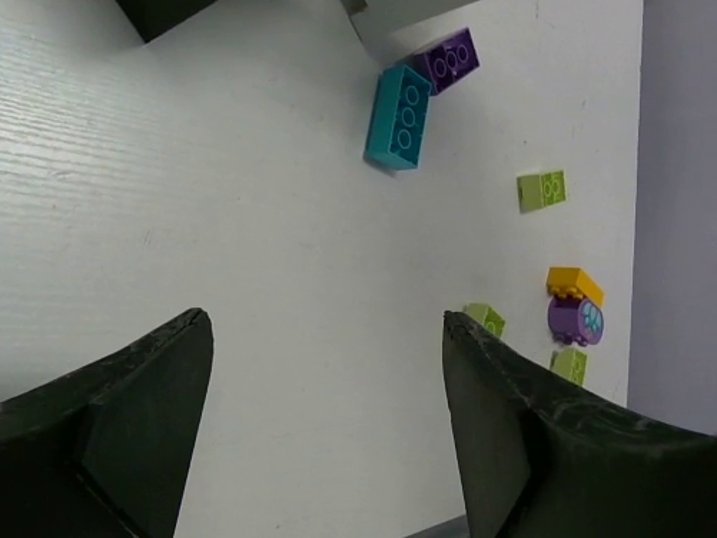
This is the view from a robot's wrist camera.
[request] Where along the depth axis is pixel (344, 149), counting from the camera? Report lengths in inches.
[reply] 14.6 in
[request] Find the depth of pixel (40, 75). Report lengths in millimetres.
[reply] 242 mm
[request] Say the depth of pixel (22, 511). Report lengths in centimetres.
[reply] 6.3 cm
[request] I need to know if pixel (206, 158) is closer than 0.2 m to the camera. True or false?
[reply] False
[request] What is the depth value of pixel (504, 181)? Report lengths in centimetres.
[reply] 50.9 cm
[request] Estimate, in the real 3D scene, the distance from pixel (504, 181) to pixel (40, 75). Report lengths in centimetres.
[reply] 38.1 cm
